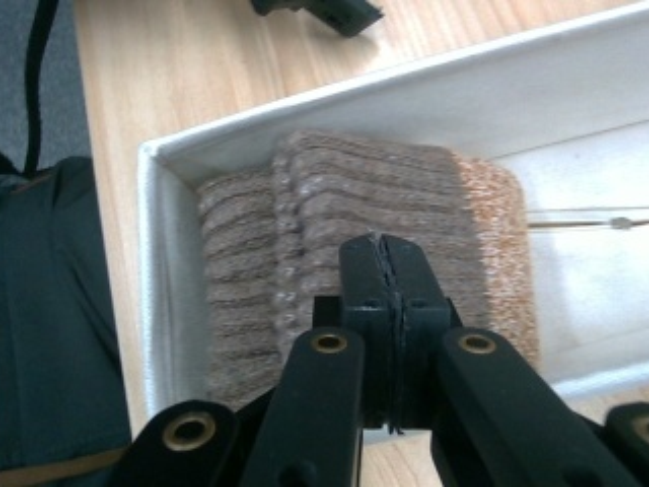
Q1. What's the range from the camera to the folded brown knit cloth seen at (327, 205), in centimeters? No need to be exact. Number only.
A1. 13

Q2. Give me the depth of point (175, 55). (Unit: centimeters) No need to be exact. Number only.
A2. 27

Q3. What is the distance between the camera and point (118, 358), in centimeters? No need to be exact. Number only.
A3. 30

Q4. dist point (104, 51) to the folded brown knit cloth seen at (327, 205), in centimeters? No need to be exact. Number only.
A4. 22

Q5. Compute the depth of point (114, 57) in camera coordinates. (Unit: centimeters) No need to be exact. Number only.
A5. 27

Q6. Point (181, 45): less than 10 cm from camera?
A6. No.

